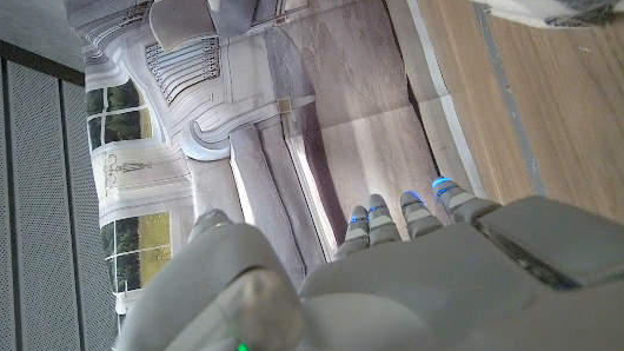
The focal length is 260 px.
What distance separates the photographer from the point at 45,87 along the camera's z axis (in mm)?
1252

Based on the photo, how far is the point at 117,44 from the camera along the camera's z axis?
0.66m

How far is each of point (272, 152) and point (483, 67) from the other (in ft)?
1.11

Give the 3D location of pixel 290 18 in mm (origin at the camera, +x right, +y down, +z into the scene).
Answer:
(-44, -296, 537)

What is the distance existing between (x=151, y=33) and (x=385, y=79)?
55.7 cm

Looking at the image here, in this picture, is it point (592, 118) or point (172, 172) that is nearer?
point (592, 118)

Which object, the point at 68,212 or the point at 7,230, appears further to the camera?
the point at 68,212

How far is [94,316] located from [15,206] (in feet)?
1.69

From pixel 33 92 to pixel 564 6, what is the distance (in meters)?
1.78

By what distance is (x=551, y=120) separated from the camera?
0.673ft

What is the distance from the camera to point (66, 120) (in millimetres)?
1287

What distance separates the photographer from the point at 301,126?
474mm

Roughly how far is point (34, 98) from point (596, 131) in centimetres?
180.4

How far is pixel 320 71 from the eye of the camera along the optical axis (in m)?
0.49

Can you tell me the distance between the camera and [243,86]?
0.52m

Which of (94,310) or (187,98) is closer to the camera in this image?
(187,98)

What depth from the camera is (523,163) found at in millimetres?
260

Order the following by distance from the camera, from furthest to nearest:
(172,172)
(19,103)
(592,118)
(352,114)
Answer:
1. (19,103)
2. (172,172)
3. (352,114)
4. (592,118)

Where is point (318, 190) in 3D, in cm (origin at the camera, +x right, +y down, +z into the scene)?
(1.2, 2.4, 45.9)

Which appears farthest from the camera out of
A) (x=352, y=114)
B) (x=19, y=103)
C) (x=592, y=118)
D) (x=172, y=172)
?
(x=19, y=103)

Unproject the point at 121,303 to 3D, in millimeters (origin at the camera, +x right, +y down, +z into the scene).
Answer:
(-420, 260, 583)

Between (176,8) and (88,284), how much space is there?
3.871ft

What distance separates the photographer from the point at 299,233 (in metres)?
0.51
